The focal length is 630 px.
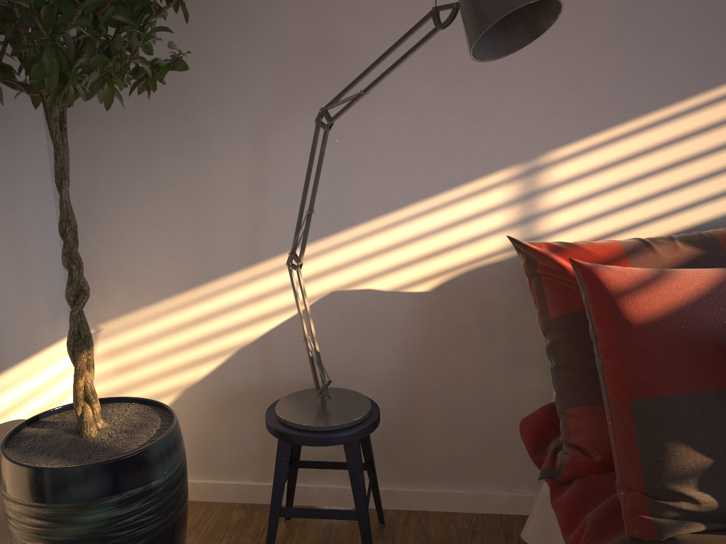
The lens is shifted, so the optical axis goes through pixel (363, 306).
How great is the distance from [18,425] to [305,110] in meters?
1.17

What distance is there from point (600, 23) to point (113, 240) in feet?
5.29

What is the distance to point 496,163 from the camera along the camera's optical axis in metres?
1.88

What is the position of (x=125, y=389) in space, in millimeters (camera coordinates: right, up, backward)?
(-823, -290, -2180)

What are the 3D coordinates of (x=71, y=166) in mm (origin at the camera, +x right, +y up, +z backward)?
(-928, 447, -1996)

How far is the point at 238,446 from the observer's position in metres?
2.20

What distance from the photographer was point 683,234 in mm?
1717

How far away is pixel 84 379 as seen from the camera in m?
1.54

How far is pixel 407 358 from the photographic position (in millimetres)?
2056

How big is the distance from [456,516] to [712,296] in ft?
3.80

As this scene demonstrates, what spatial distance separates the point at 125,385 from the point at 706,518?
5.81 feet

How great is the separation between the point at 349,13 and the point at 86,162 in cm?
94

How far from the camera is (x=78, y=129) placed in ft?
6.44

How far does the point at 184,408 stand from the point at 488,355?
1053mm

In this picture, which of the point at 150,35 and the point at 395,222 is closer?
the point at 150,35

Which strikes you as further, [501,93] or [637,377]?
[501,93]

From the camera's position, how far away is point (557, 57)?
1.79 m

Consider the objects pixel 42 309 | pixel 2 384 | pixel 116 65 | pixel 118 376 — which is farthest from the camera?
pixel 118 376

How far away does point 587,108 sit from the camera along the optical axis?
1816 mm

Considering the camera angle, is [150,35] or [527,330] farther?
[527,330]

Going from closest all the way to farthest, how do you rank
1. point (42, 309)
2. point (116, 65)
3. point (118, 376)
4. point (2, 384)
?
1. point (116, 65)
2. point (2, 384)
3. point (42, 309)
4. point (118, 376)

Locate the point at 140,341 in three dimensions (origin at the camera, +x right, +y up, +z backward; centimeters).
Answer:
(-76, -12, -213)

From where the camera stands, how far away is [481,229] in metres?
1.93
